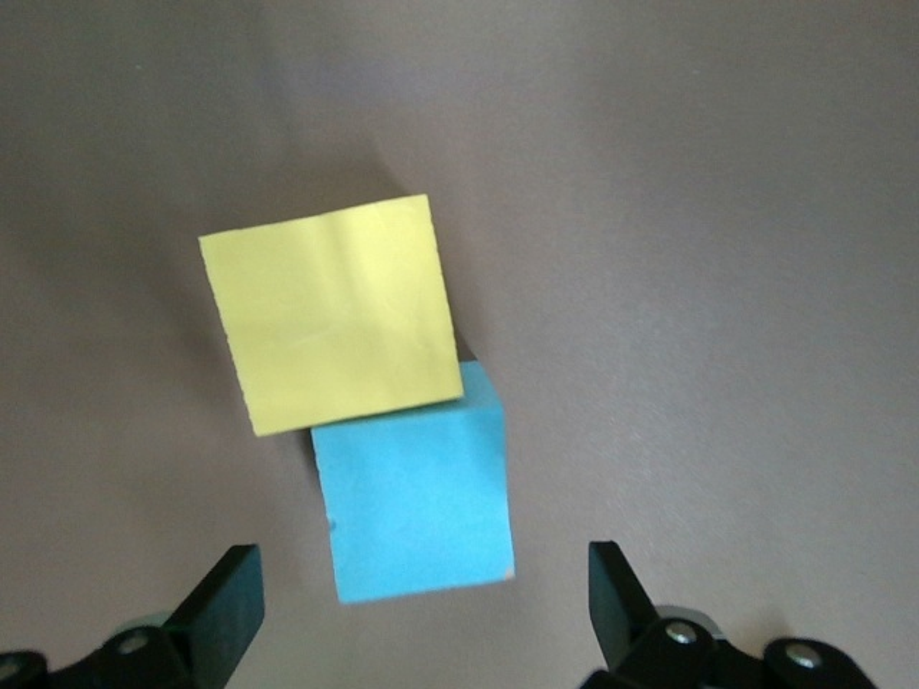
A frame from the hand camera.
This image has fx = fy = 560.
Would the blue block at 412,480 turn out too wide for fingers spreading to 5 in?
A) Yes B) No
B) No

Is the yellow block at 333,307 too wide to grasp if the fingers open to 1 in?
A) Yes B) No
A) Yes

Please state how far the yellow block at 333,307 has to travel left/right, up/down and forward/back, in directions relative to the camera, to get to the blue block at 412,480.
A) right by 0.8 in, up by 2.1 in, forward by 0.7 in B) left by 0.8 in, down by 2.1 in, forward by 0.7 in C) left by 0.8 in, up by 2.1 in, forward by 0.7 in D) right by 0.8 in, down by 2.1 in, forward by 0.7 in
D) right by 0.8 in, down by 2.1 in, forward by 0.7 in

